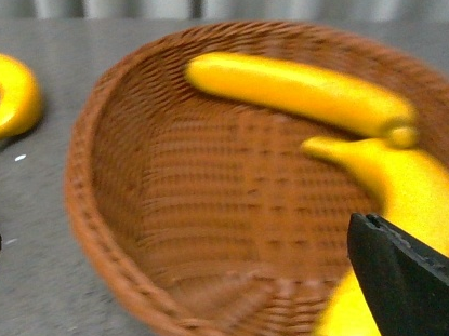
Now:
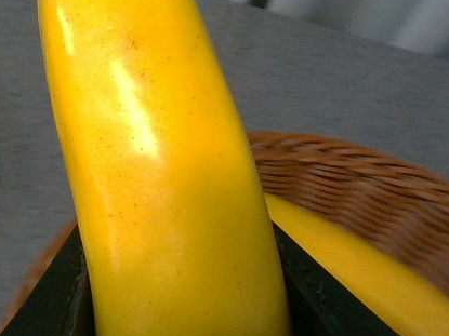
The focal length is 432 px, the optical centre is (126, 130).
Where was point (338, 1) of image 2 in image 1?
[245, 3]
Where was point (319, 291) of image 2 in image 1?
on the gripper
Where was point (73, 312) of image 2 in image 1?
on the gripper
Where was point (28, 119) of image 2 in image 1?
[69, 81]
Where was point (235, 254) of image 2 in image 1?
moved
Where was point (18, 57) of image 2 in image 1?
[53, 60]
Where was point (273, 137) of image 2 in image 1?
[211, 27]
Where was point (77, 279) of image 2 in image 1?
on the gripper
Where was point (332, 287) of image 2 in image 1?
on the gripper
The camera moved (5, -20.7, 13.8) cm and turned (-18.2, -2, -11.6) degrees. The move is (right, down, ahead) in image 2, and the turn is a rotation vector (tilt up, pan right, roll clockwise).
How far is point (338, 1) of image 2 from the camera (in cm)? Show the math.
Match in image 1: (245, 3)
Lens distortion: small
With the camera's turn undone = (245, 3) rotated by (18.2, 2, 11.6) degrees = (324, -134)
Parallax in y = -134 − 1 = -135 px
Pixels from centre = -134 − 130 = -264 px
Depth = (focal length × move down − pixels from centre × move ahead) / parallax = (432 × (-20.7) − (-264) × 13.8) / (-135) = (-8942.4 − (-3643.2)) / (-135) = -5299.2 / (-135) = 39.3 cm
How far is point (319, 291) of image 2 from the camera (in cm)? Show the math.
Match in image 1: it moves with the camera, so can't triangulate
Depth by eye ≈ 7.2 cm
